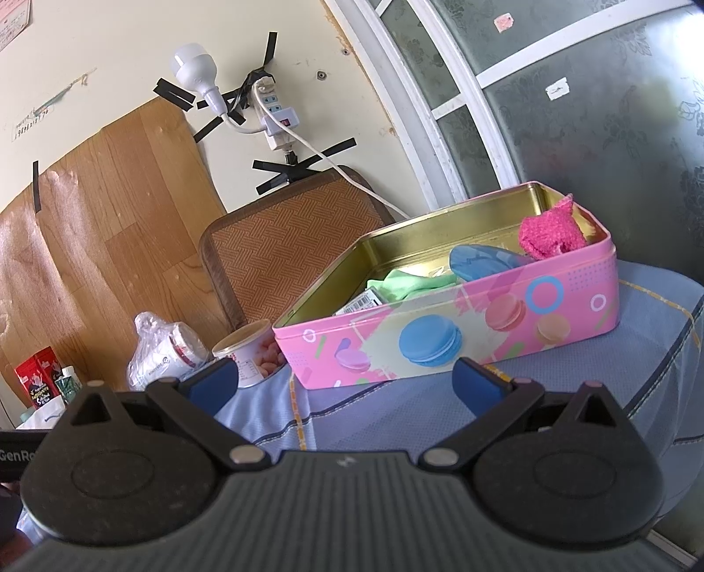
From the green cloth near (409,282) to the pink tin box near (440,335) it is 10.7 cm.
Looking through the camera, the pink fluffy cloth near (550,236) is about 23.4 cm away.
The range from the camera to the green cloth near (409,282) is 32.5 cm.
The camera's distance to the spot at pixel (604,252) comes out to 16.3 cm.
The difference in camera distance, the spot at pixel (163,181) minus the labelled can near (251,352), is 19.8 cm.
